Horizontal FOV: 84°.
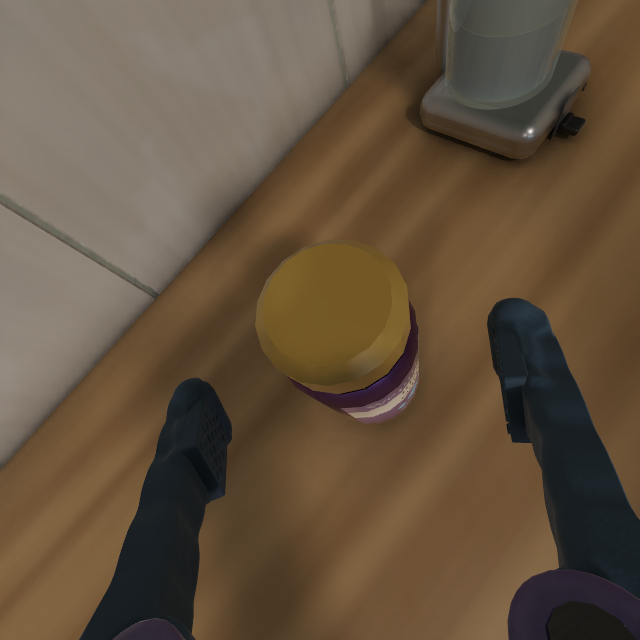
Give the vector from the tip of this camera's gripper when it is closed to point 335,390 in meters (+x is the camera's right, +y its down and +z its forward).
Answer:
(-0.005, 0.004, -0.017)

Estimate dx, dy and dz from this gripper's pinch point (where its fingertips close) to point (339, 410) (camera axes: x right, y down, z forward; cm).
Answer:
(-0.2, 2.0, 2.2)

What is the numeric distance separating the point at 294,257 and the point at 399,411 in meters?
0.11

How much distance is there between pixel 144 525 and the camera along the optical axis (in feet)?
0.27

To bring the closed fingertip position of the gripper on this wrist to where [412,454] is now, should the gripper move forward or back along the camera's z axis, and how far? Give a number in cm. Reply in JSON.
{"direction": "forward", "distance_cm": 6.6}

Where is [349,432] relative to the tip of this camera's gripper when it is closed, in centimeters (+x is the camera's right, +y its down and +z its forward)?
(0.7, 4.8, 7.9)

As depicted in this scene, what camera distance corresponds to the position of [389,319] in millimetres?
108

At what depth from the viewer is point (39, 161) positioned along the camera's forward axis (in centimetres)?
18.8

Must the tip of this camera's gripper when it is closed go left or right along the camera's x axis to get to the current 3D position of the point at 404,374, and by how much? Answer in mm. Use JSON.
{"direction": "right", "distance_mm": 22}

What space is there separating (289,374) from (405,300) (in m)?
0.04

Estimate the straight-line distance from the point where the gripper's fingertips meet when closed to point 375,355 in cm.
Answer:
2.9

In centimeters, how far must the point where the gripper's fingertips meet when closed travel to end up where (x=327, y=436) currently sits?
9.6

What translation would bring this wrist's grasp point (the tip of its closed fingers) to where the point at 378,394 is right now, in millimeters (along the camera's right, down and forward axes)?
(11, 8, -4)

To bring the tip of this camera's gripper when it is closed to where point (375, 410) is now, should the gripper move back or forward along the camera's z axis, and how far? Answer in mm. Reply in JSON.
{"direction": "forward", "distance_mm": 21}

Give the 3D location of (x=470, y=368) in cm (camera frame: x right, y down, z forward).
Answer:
(8.8, 2.8, 20.8)

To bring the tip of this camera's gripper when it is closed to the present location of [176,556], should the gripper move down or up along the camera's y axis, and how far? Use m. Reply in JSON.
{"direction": "down", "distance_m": 0.033}

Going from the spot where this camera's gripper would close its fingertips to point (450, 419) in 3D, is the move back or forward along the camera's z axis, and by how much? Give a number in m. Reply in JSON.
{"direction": "forward", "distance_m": 0.067}

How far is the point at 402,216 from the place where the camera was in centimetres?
25.7

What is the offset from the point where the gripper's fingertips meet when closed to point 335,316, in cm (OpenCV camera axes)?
(-0.5, -2.1, -2.2)
